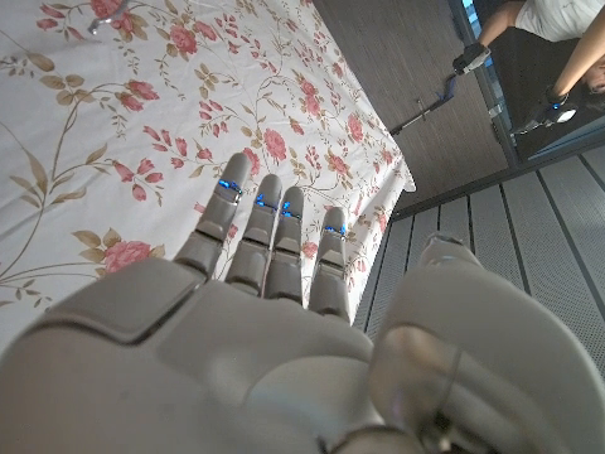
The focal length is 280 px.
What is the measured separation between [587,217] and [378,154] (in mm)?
1167

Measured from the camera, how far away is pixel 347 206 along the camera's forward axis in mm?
717

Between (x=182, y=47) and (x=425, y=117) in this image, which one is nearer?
(x=182, y=47)

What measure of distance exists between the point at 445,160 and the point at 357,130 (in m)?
1.354

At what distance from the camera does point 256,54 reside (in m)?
0.650

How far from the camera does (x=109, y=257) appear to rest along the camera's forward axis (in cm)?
34.0

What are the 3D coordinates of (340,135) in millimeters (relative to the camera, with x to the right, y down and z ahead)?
(112, -245, 826)

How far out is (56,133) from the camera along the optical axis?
0.338 metres

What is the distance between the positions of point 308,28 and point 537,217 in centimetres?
147.7

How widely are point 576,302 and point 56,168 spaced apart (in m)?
1.582

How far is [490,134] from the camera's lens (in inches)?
70.67

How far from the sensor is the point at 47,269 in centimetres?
29.8

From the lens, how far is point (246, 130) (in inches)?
21.98

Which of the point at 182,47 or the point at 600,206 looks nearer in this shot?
the point at 182,47

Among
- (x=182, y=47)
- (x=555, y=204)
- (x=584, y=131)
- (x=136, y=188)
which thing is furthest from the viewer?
(x=584, y=131)

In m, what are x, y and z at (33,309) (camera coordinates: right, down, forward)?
(-0.274, 0.078, 0.283)

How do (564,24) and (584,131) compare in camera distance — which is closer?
(564,24)

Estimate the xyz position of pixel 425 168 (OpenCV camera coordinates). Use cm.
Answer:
(88.8, -38.9, 204.0)

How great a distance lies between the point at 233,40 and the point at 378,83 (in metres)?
1.500

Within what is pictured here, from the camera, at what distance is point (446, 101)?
5.850ft

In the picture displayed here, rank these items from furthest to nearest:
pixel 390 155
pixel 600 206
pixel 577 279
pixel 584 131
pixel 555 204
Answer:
pixel 584 131, pixel 555 204, pixel 600 206, pixel 577 279, pixel 390 155

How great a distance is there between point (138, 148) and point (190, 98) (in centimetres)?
13.8

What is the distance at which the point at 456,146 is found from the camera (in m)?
1.896
